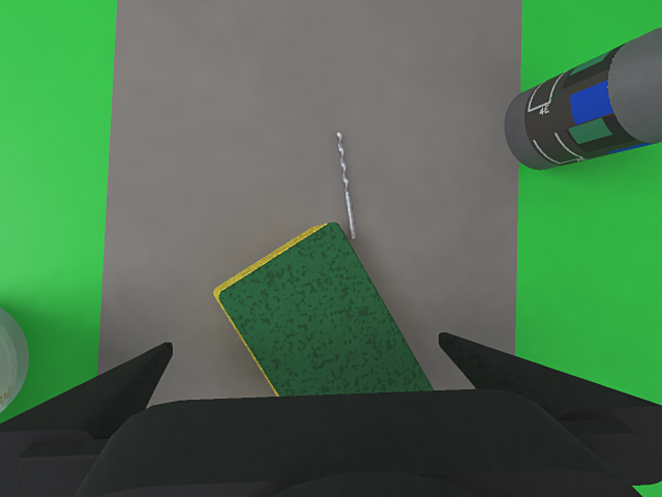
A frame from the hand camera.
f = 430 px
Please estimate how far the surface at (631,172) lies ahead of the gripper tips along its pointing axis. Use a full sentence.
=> The forward distance from the fingertips along the tool axis to the surface at (631,172) is 131 mm.
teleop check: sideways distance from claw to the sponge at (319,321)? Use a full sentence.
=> The lateral shift required before the jaws line up with the sponge at (319,321) is 8 mm to the right.
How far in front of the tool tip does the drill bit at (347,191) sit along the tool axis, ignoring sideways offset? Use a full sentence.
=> Only counting the approach direction, the drill bit at (347,191) is forward of the fingertip plane by 78 mm.
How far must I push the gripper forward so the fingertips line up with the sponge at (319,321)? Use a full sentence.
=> Measured along the approach axis, the fingertips are short of the sponge at (319,321) by 33 mm.
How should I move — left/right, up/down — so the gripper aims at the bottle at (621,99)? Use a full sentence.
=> The sideways and vertical offset from the gripper's axis to the bottle at (621,99) is 142 mm to the right and 93 mm up.
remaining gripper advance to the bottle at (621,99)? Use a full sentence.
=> Counting only the direction the gripper points, the bottle at (621,99) is ahead of the jaw tips by 46 mm.
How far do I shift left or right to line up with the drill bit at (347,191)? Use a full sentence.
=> Measured left/right from the fingertips, the drill bit at (347,191) sits 27 mm to the right.
